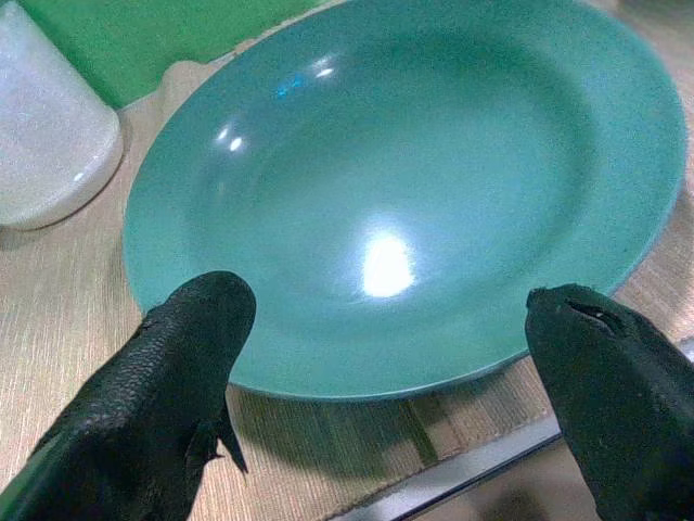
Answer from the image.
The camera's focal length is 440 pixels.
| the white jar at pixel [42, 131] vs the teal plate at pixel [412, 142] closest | The teal plate. |
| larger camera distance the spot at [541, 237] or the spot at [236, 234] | The spot at [236, 234]. |
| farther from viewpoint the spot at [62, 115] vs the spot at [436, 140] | The spot at [62, 115]. |
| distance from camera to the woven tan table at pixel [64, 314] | 22.4 cm. |
